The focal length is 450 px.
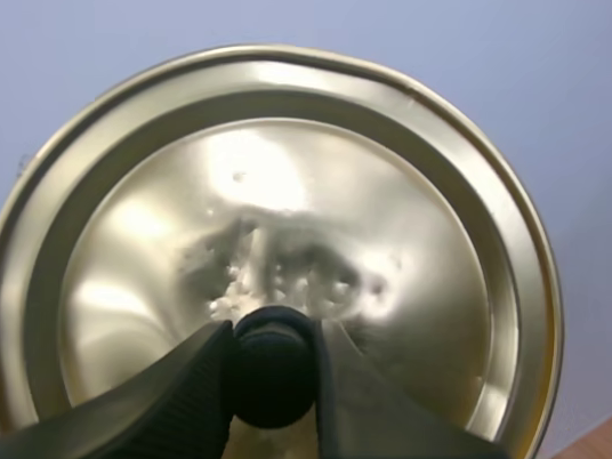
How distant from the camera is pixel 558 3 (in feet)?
1.17

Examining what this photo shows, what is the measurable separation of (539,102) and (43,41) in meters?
0.40

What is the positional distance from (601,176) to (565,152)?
52mm

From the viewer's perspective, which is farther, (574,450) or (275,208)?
(574,450)

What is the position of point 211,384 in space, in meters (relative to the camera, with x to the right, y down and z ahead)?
(-0.023, 0.037, 0.108)

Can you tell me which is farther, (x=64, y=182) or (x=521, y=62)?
(x=521, y=62)

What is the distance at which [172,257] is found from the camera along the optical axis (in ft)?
0.56

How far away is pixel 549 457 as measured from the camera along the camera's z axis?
0.57 metres

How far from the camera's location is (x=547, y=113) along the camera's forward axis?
0.38 metres

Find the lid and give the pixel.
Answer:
[292,217]

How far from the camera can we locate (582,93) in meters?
0.38

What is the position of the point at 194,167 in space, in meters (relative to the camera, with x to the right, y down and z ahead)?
(-0.043, -0.024, 0.173)

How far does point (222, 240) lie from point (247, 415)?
0.238 ft

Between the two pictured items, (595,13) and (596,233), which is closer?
(595,13)

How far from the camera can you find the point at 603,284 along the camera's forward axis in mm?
466

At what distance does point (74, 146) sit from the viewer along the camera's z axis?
0.16m

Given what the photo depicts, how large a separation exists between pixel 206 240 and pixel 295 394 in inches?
3.00

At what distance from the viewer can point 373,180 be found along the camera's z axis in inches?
6.88
